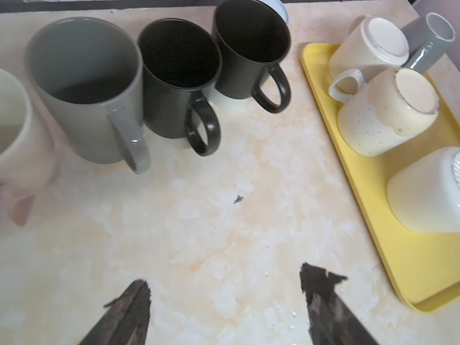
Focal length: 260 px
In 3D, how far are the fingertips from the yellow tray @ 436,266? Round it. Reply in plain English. The Euclidean distance from the gripper fingertips to the yellow tray @ 436,266 is 39 centimetres.
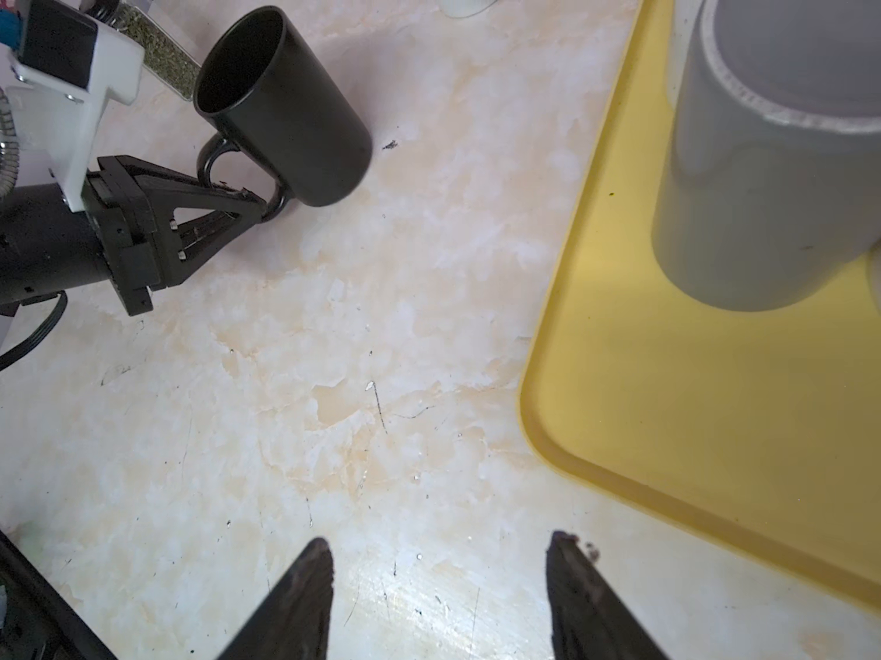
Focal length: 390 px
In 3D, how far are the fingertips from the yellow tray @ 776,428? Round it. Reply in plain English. The Euclidean distance from the gripper fingertips to the yellow tray @ 776,428 is 17 centimetres.
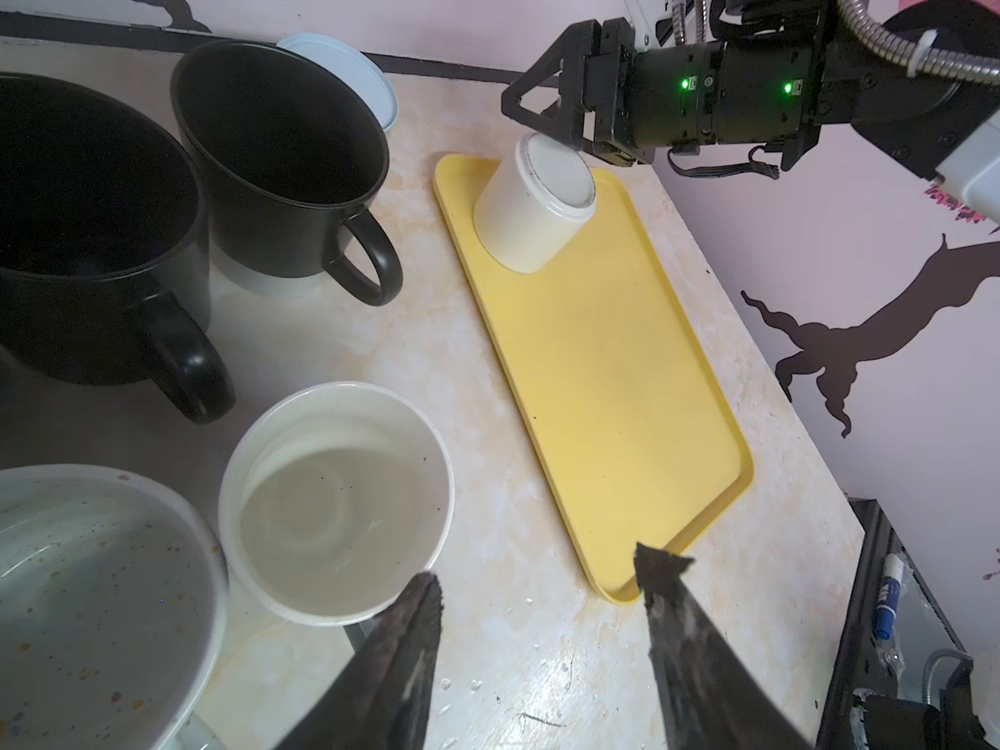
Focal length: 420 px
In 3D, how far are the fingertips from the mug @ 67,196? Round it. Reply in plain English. The Euclidean distance from the gripper fingertips to the mug @ 67,196 is 25 centimetres.
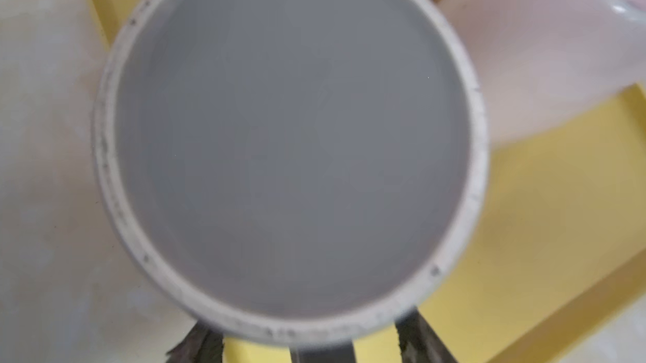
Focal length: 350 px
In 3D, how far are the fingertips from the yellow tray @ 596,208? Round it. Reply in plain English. The Euclidean distance from the gripper fingertips to the yellow tray @ 596,208 is 20 centimetres.
